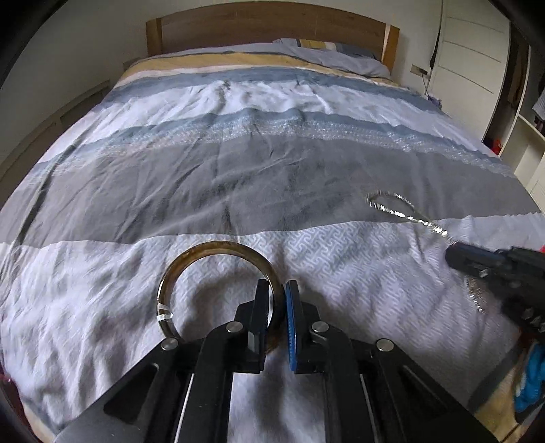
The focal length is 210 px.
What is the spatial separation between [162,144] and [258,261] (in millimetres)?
239

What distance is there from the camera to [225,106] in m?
0.337

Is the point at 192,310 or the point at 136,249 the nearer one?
the point at 192,310

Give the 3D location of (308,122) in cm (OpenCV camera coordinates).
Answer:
(5.0, -17.6, 30.1)

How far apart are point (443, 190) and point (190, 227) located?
0.312m

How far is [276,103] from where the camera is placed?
0.357 m

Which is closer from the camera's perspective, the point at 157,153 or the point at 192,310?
the point at 192,310

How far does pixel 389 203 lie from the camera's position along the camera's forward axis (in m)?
0.190

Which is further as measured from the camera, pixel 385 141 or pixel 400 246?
pixel 385 141

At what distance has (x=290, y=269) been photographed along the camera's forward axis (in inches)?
5.53

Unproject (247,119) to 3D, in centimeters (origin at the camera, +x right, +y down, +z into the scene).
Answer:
(-4.6, -17.6, 29.3)

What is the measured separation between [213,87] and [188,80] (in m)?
0.263

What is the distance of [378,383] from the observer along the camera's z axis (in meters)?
0.051

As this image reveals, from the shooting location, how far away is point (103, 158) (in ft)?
0.749

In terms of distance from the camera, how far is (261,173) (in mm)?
204

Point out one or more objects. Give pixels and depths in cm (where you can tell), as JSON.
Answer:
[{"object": "quilt", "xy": [340, 265], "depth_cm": 14.4}, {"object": "bed", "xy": [238, 177], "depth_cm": 19.8}, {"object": "chain", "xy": [395, 207]}, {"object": "wooden headboard", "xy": [272, 27]}, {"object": "bangle", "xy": [190, 259]}]

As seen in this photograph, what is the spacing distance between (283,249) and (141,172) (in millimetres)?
190

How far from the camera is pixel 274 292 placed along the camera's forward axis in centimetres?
11.1
